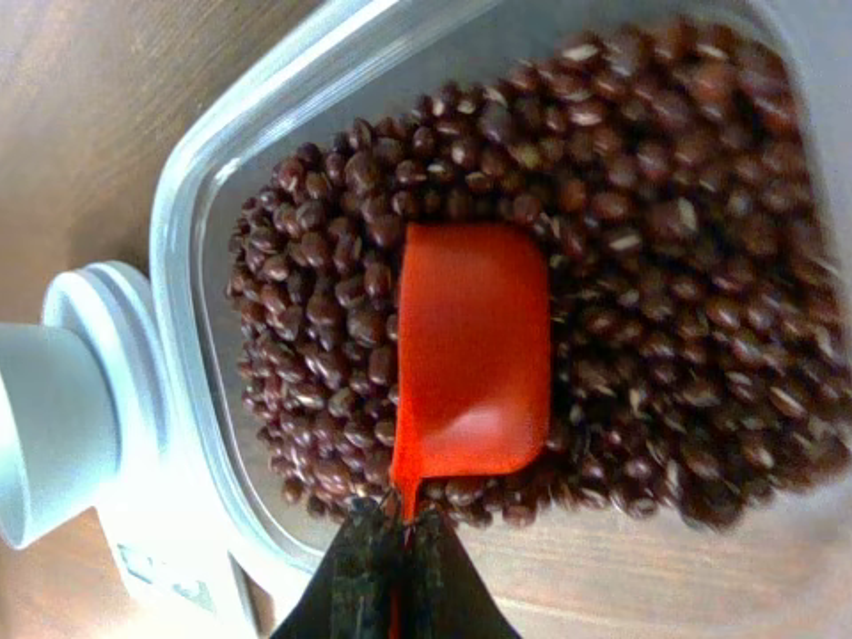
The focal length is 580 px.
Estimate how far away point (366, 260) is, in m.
0.131
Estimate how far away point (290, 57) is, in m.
0.106
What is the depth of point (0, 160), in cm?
51.0
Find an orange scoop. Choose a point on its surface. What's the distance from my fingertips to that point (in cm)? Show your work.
Where the fingertips would meet: pixel (405, 530), depth ≈ 9.5 cm
Orange scoop: pixel (473, 416), depth ≈ 9.6 cm
Forward = object depth - fingertip depth = 9.6 - 9.5 = 0.1 cm
Right of the fingertips ≈ 1.1 cm
Down from the fingertips ≈ -1.9 cm
Distance = √(forward² + right² + down²) = √(0.1² + 1.1² + (-1.9)²) = 2.2 cm
